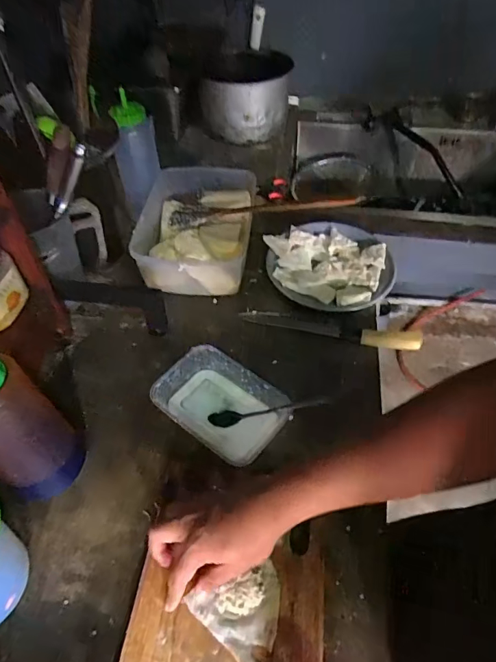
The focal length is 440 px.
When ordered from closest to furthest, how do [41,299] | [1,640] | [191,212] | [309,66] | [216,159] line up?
[1,640] → [41,299] → [191,212] → [216,159] → [309,66]

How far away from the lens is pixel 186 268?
0.689m

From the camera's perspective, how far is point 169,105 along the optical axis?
103.0 cm

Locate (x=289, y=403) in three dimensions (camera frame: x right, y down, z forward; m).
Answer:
(0.055, 0.096, 0.580)

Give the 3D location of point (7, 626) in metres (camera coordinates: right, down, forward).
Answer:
(-0.243, 0.298, 0.445)

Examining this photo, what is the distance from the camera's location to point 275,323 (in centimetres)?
71.0

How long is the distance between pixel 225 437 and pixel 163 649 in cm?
23.4

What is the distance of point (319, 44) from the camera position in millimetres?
1131

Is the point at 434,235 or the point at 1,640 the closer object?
the point at 1,640

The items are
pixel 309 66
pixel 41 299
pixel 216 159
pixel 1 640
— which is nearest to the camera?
pixel 1 640

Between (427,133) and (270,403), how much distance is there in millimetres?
916

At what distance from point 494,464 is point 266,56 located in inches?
45.63

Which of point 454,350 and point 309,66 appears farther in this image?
point 454,350

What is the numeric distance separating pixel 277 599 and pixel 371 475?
0.573 feet

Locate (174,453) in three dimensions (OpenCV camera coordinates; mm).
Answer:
(-95, 158, 567)

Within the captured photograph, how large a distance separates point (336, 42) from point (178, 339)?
0.912m

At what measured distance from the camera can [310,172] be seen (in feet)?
3.865

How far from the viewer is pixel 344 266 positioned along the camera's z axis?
2.516ft

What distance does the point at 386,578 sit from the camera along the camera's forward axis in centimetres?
47.9

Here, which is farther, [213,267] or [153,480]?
[213,267]

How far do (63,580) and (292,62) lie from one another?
50.40 inches

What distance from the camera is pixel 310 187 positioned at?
3.913ft

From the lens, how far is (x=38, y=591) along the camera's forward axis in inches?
18.62
